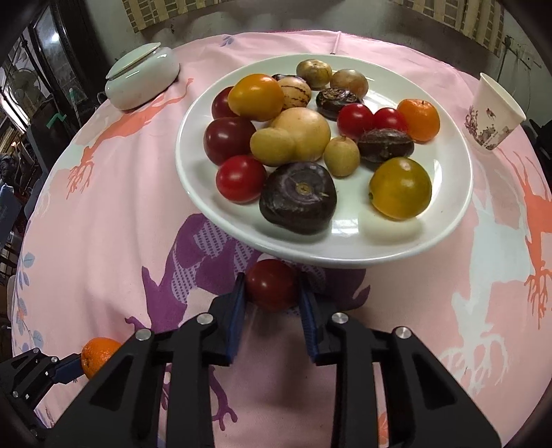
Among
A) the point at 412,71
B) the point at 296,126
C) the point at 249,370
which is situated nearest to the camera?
the point at 249,370

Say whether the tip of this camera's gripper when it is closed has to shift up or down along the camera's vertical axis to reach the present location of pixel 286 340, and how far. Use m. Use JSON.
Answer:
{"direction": "down", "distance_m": 0.033}

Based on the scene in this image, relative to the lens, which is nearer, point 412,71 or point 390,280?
point 390,280

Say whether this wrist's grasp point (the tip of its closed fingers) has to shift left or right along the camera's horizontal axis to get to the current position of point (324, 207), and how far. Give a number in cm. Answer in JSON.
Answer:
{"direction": "right", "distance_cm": 2.7}

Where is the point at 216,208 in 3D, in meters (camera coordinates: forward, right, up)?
(0.120, -0.033, 0.010)

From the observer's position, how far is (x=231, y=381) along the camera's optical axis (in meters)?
0.105

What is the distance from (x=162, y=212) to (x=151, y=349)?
12.4 cm

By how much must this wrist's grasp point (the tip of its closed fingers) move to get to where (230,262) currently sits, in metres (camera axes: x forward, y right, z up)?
(0.008, -0.029, 0.012)

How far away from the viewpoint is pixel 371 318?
4.41 inches

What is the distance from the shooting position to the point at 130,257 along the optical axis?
0.147m

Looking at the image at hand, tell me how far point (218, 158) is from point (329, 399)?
17.9 cm

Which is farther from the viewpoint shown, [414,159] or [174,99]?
[174,99]

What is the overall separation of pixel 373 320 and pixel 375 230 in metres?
0.058

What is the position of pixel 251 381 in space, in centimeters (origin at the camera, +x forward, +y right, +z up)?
(10.4, -1.4, -9.6)

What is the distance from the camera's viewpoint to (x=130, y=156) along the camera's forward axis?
0.648ft

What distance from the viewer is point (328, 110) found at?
163 millimetres

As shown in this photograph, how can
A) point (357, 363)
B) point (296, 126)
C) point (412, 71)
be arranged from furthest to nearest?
point (412, 71)
point (296, 126)
point (357, 363)

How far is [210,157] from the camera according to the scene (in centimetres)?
14.6

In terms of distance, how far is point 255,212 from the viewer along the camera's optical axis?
136mm

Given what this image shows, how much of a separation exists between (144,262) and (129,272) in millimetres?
19

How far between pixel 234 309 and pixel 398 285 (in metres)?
0.103

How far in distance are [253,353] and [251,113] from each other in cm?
15.9

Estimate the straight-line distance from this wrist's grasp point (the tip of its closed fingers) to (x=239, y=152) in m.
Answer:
0.091

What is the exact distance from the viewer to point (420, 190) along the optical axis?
0.338 ft

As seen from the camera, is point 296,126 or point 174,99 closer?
point 296,126

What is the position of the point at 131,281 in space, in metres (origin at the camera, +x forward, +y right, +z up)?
(0.138, -0.114, -0.045)

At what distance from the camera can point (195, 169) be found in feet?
0.468
